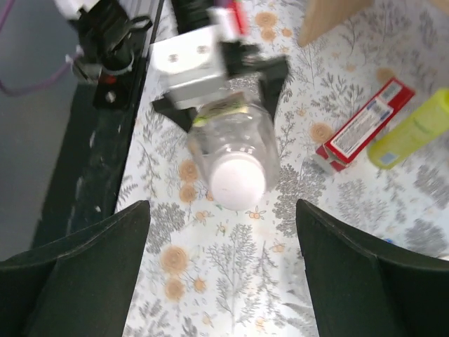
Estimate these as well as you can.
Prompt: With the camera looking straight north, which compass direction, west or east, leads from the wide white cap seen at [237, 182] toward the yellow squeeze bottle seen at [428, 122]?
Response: East

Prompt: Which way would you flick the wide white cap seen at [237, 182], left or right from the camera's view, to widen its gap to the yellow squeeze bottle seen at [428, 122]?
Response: Left

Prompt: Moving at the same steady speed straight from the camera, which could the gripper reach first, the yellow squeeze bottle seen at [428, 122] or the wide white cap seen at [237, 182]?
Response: The wide white cap

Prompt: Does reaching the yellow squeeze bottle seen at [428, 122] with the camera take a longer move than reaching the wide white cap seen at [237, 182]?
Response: Yes

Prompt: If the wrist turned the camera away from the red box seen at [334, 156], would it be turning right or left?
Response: Left

